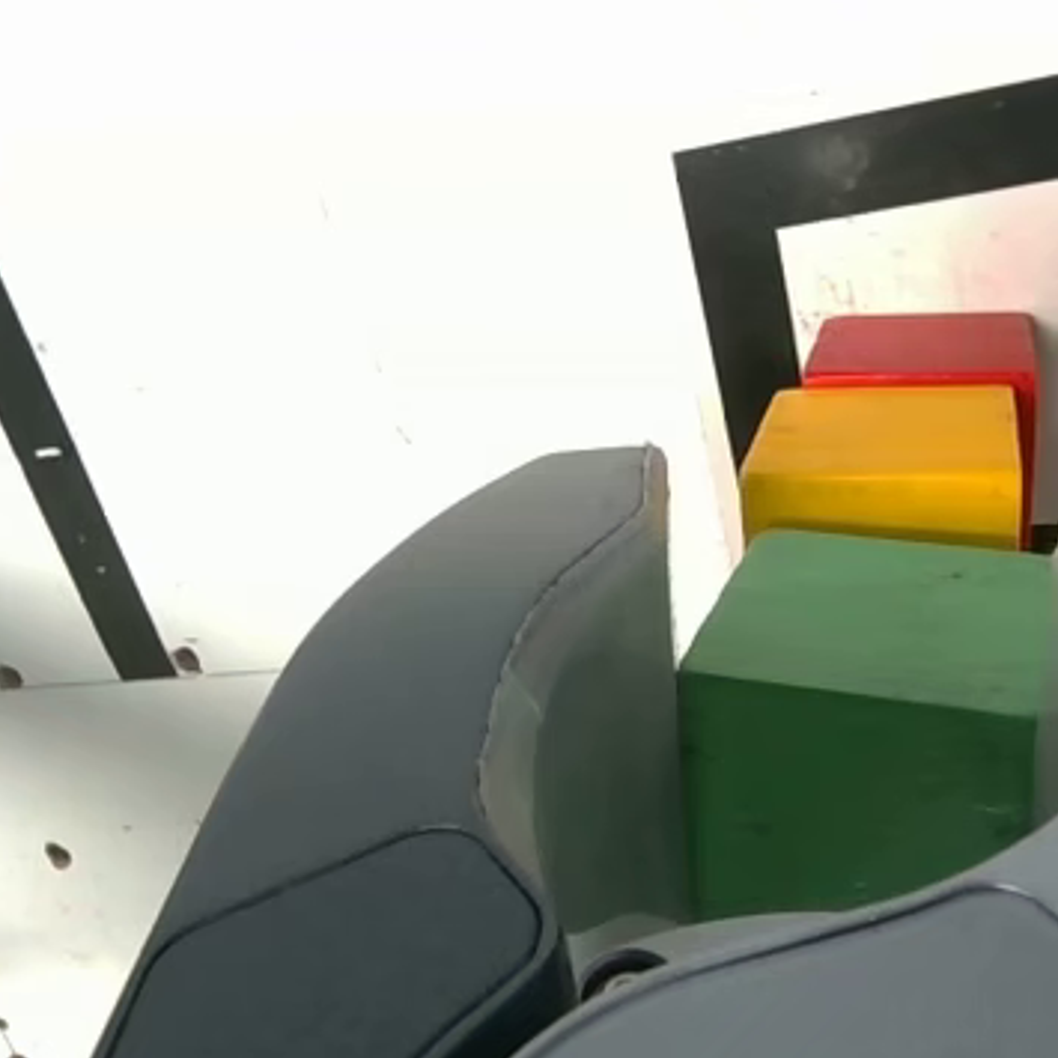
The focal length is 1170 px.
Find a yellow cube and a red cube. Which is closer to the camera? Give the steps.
Yellow cube: at (844, 460), depth ≈ 17.3 cm
Red cube: at (859, 353), depth ≈ 21.4 cm
Depths: 17.3 < 21.4
Closer: yellow cube
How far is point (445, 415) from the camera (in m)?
0.269
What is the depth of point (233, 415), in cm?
28.3
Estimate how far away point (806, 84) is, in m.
0.221
